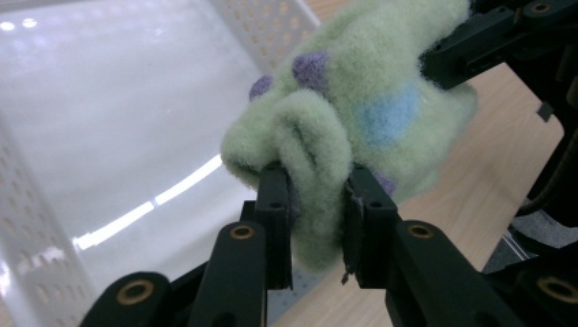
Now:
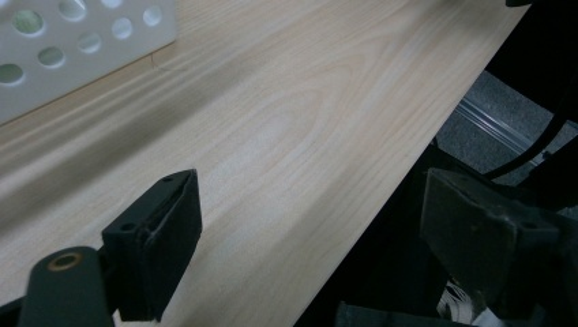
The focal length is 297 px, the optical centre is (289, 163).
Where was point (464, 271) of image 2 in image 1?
on the gripper
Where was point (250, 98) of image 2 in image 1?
hidden
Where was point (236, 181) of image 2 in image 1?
[380, 305]
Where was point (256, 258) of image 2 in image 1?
out of view
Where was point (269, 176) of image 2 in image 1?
hidden
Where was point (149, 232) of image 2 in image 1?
on the gripper
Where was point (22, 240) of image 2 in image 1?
out of view
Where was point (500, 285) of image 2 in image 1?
on the gripper
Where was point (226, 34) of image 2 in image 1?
hidden
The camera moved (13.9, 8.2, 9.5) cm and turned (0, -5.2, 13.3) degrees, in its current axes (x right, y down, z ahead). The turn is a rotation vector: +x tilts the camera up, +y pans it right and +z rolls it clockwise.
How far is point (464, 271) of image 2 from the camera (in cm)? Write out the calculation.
Match in image 1: it moves with the camera, so can't triangulate
Depth ≈ 7.6 cm
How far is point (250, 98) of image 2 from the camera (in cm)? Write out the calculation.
Match in image 1: hidden, so can't triangulate
Depth ≈ 15.1 cm
